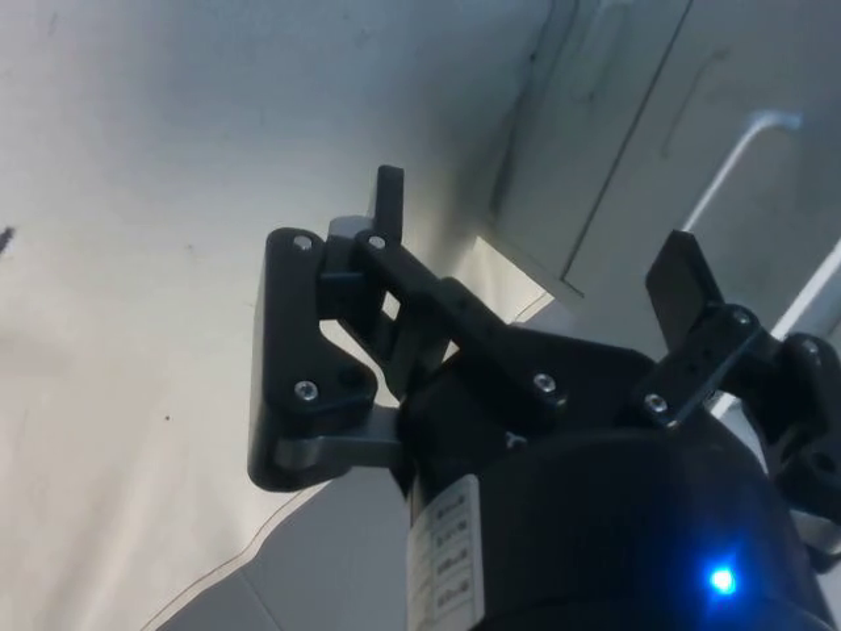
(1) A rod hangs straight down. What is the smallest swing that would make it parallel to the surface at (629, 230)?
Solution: Around 1 degree
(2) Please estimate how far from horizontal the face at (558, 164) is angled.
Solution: Around 86 degrees
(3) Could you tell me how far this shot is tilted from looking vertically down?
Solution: Around 58 degrees
